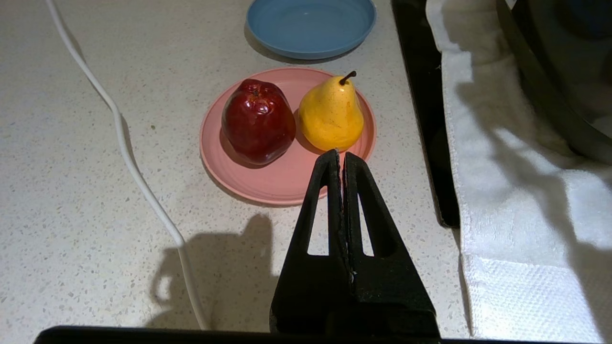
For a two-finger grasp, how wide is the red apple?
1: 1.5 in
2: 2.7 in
2
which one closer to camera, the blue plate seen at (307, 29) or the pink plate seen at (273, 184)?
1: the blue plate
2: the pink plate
2
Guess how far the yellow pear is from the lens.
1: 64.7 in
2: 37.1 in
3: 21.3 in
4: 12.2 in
4
